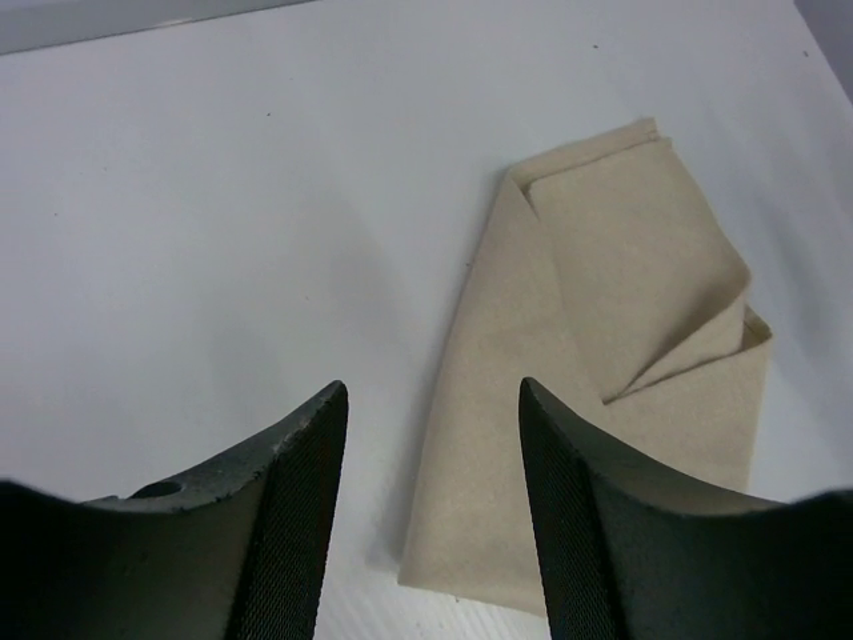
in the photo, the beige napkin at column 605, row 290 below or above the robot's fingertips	above
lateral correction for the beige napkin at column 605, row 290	right
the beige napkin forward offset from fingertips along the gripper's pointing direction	0.16 m
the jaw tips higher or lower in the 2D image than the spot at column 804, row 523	higher
